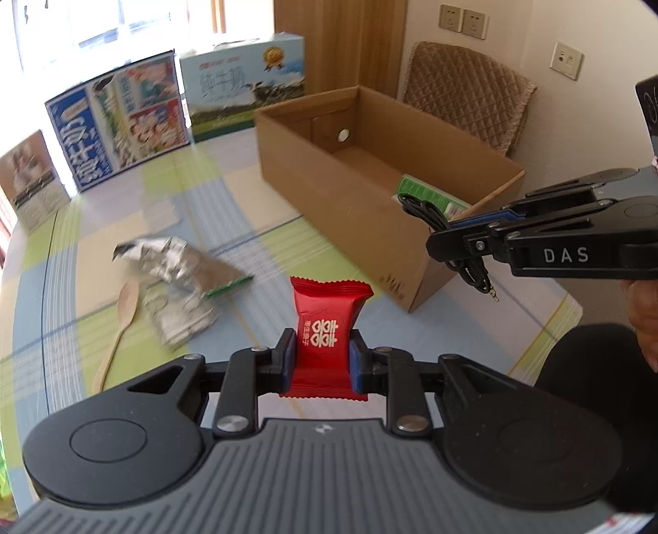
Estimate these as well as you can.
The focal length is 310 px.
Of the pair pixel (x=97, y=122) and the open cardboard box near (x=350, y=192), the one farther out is pixel (x=97, y=122).
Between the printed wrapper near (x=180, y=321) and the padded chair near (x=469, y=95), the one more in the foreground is the printed wrapper.
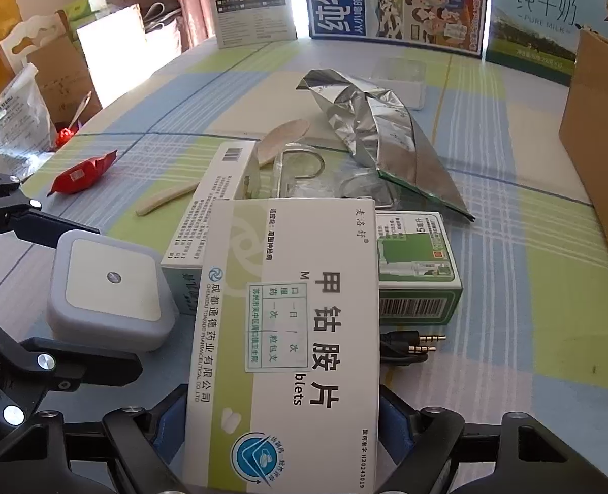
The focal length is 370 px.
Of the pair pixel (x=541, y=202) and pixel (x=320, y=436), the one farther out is pixel (x=541, y=202).
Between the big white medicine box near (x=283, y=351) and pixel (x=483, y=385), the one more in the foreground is the big white medicine box near (x=283, y=351).
